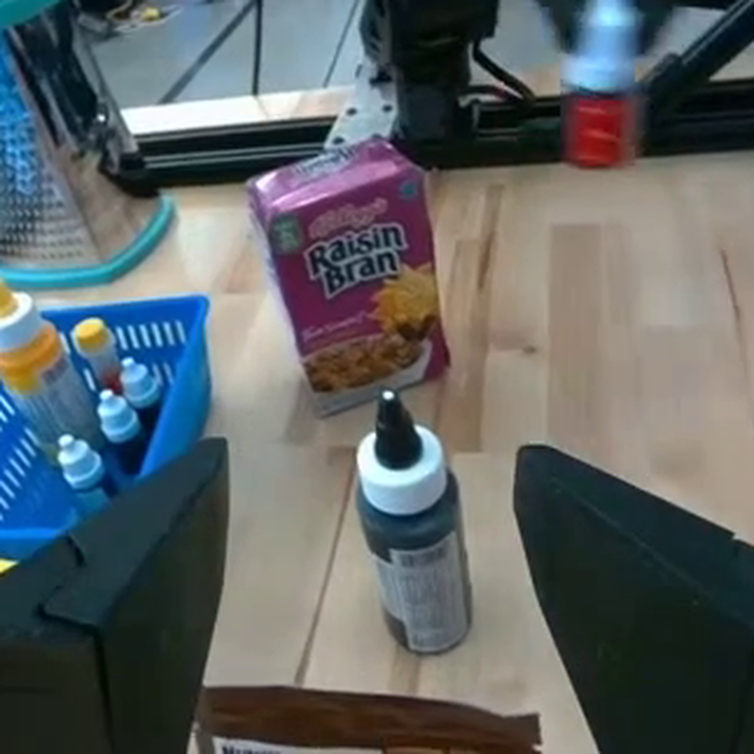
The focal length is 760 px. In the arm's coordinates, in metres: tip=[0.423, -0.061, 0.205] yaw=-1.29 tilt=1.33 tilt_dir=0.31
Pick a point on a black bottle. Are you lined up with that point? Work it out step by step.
Black bottle: at (409, 542)
Where the gripper would land, going straight down: (407, 741)
Error right in the image ≈ 0.007 m
Error up in the image ≈ 0.084 m
Image right, in the arm's axes = (cos(yaw), sin(yaw)) = (cos(-1.29), sin(-1.29)) = (0.277, -0.961)
Image up, in the arm's axes = (-sin(yaw), cos(yaw)) = (0.961, 0.277)
Move = error right × image right + error up × image up = 0.007 × (0.277, -0.961) + 0.084 × (0.961, 0.277) = (0.083, 0.017) m
New position = tip + move = (0.423, -0.061) + (0.083, 0.017) = (0.506, -0.044) m
Distance to move = √(0.083² + 0.017²) = 0.085 m
Lined up (within 0.02 m)? 0.085 ≥ 0.02, so no
